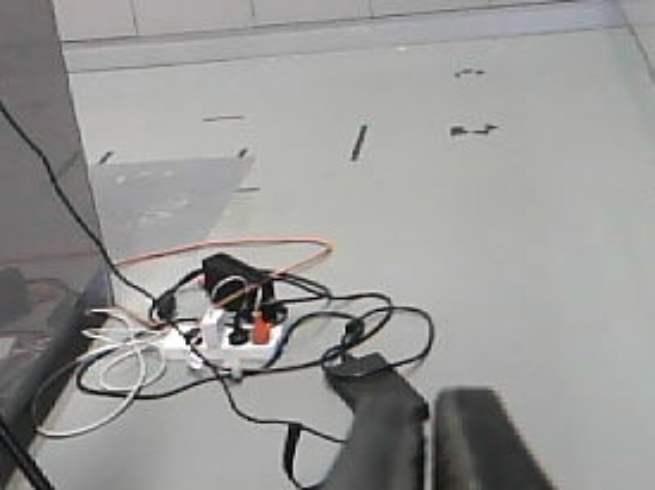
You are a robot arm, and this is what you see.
**Question:** How far does the camera sit from point x=275, y=181? Measure in feet. Return JSON.
**Answer:** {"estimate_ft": 9.5}

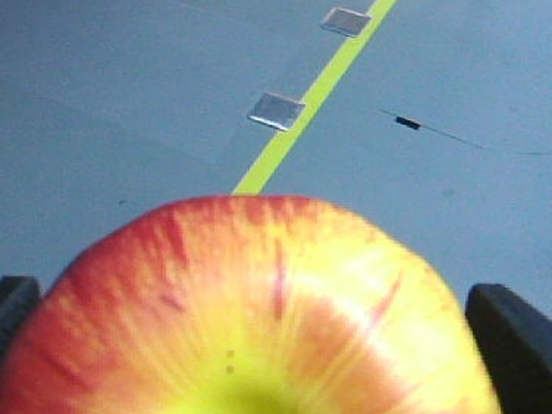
**Question:** How far does the camera sit from point x=404, y=68? Measure in feet. Return JSON.
**Answer:** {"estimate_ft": 6.5}

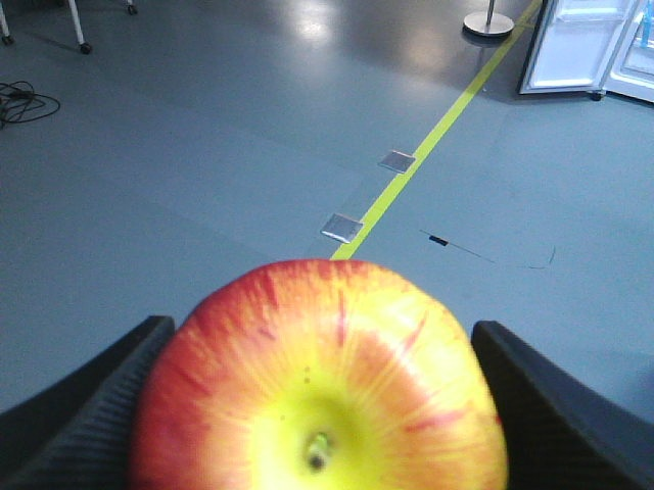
**Question:** How far does the camera sit from point x=295, y=469? Measure in feet. Return JSON.
**Answer:** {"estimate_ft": 0.3}

